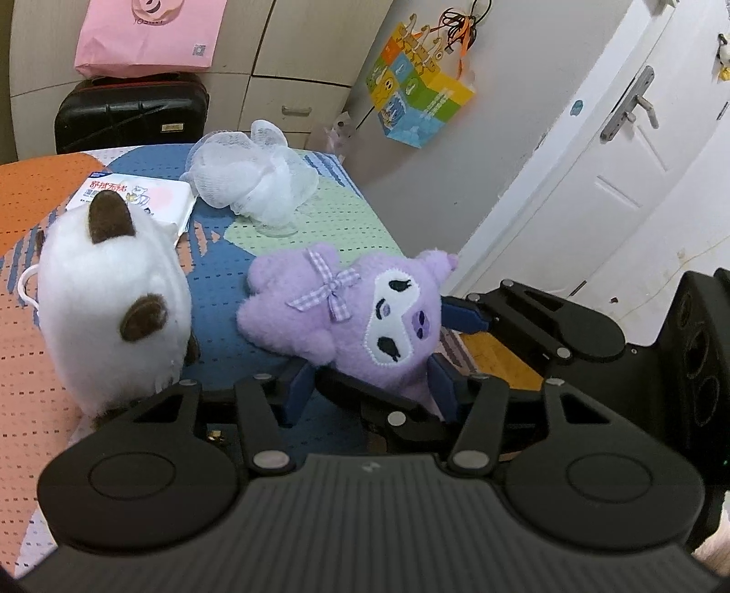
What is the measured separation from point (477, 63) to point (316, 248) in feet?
2.245

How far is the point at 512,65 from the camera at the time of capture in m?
0.538

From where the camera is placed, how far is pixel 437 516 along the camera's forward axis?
0.140 feet

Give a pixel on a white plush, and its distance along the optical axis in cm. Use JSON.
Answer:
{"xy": [109, 297], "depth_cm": 8.6}

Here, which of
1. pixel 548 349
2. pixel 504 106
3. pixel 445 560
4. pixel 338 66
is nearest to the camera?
pixel 445 560

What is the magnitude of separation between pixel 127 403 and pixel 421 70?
720 millimetres

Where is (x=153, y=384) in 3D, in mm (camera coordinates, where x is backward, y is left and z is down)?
(-104, 80, 38)

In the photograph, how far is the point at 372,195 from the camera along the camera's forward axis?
38.62 inches

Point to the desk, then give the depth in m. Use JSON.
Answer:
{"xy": [319, 219], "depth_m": 0.247}

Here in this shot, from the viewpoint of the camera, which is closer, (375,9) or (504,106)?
(504,106)

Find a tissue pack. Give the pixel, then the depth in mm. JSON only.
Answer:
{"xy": [150, 201], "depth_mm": 165}

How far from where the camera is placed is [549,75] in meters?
0.479

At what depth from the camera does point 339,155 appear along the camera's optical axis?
1.015 meters

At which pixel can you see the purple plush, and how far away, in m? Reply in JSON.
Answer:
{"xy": [351, 315], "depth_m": 0.153}

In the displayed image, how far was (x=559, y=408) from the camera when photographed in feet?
0.251

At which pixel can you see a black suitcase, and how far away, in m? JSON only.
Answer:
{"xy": [132, 114], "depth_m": 0.489}

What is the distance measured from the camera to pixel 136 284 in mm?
92

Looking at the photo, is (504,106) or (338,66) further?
(338,66)

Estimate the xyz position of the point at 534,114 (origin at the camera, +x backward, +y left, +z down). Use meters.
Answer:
(-0.526, -0.309, -0.310)

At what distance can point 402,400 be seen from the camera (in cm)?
12.1

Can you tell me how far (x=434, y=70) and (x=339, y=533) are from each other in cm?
71.2

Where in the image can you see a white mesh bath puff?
[250,174]

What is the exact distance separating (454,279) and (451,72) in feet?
1.588
